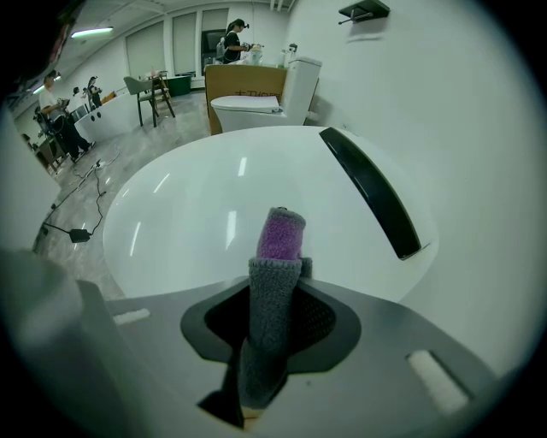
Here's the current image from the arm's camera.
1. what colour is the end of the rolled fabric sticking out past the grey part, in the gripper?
Purple
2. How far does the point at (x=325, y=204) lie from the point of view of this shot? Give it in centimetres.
Around 16.5 cm.
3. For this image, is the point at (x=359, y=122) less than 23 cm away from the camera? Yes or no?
No.
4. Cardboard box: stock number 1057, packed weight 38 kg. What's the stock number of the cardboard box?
1057
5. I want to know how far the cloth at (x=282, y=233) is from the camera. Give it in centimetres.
Around 9.1 cm.
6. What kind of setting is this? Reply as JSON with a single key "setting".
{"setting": "indoor room with a shiny floor and several people working"}
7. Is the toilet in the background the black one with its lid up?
No, the toilet is white and its lid is down.
